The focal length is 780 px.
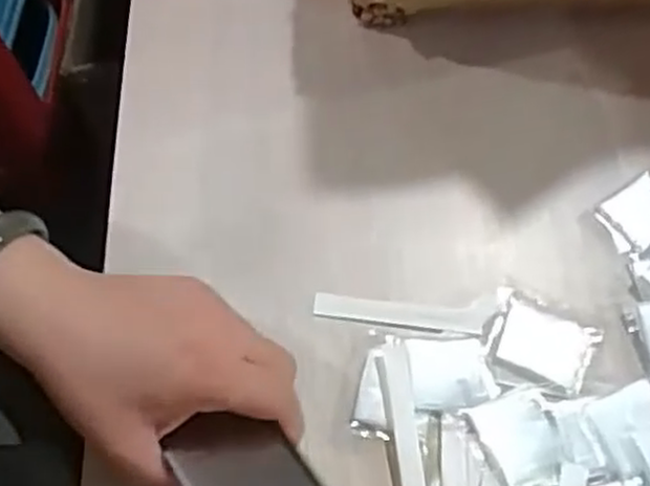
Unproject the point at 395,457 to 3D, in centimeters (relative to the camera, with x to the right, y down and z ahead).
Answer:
(3.6, 10.9, 40.3)

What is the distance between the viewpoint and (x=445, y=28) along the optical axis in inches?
20.37

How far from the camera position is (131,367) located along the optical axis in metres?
0.34

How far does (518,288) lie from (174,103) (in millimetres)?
240

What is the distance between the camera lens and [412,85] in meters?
0.49

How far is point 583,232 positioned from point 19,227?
1.016ft

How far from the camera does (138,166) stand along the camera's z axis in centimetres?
46.1

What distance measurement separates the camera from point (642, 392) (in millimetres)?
416

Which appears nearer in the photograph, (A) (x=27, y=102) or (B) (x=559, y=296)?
(B) (x=559, y=296)

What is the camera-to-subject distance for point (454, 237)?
0.45 m

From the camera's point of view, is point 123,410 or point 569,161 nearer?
point 123,410

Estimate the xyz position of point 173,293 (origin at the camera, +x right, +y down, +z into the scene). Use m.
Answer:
(-0.073, 0.024, 0.373)

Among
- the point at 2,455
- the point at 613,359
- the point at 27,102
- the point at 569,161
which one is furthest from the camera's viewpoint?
the point at 27,102

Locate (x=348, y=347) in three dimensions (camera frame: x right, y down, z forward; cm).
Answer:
(1.3, 5.7, 42.7)

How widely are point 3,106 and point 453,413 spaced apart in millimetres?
701

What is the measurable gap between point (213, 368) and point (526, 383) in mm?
171

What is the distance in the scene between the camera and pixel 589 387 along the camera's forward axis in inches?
16.58

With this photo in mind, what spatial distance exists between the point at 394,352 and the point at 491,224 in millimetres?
100

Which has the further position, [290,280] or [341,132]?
[341,132]

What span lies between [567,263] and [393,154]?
119 mm

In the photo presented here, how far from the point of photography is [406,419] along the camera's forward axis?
40.8 centimetres

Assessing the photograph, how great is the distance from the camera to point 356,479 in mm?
402

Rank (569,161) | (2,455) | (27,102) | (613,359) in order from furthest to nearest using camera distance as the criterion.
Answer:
(27,102)
(569,161)
(613,359)
(2,455)
